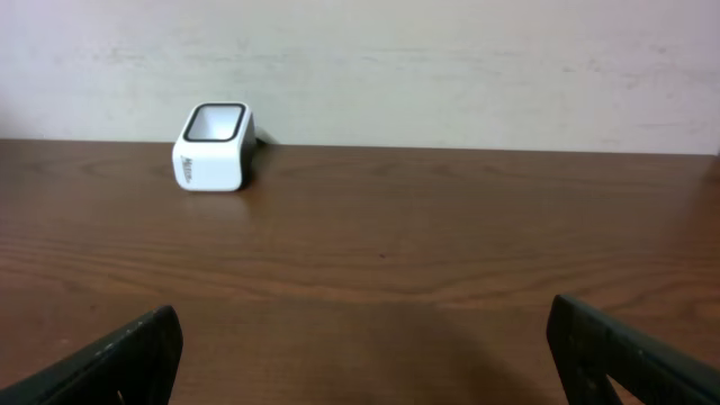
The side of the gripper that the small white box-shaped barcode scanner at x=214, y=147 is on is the left.
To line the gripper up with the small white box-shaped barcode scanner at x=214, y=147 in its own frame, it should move 0.18 m to the left and 0.06 m down.
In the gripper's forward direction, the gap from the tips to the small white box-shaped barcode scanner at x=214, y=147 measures 0.37 m.
